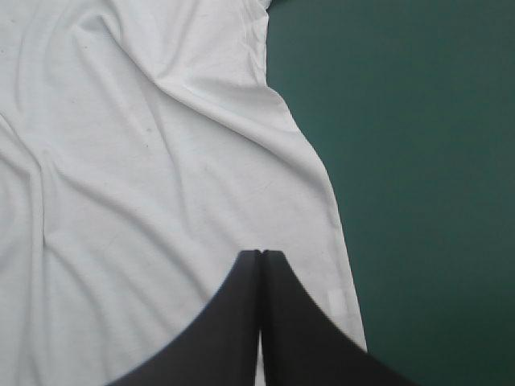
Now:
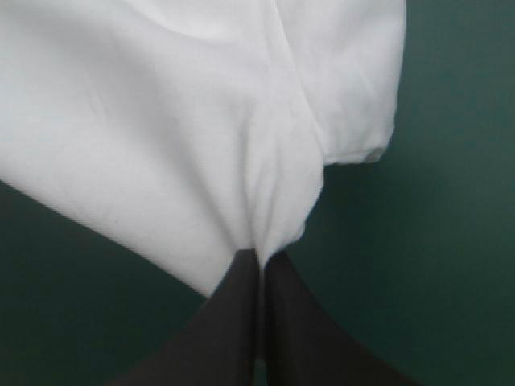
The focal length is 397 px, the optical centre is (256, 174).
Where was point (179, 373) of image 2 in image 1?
on the gripper
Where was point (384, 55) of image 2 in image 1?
[231, 61]
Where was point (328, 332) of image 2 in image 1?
on the gripper
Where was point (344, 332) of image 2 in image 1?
on the gripper
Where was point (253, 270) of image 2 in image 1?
on the gripper
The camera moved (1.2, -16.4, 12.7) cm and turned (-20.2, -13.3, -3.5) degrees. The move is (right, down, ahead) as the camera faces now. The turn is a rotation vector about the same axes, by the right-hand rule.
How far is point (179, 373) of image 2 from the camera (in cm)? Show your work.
Same point in image 1: it moves with the camera, so can't triangulate
Depth ≈ 6.1 cm
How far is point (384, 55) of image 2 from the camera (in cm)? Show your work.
Same point in image 1: (231, 61)
Lens distortion: small
With the camera's turn undone = (231, 61) rotated by (20.2, 13.3, 3.5) degrees = (342, -118)
Shift in y = -118 - 55 = -173 px
Pixels from centre = -118 - 174 = -292 px
Depth = (focal length · move down - pixels from centre · move ahead) / shift = (397 · (-16.4) - (-292) · 12.7) / (-173) = (-6510.8 - (-3708.4)) / (-173) = -2802.4 / (-173) = 16.2 cm
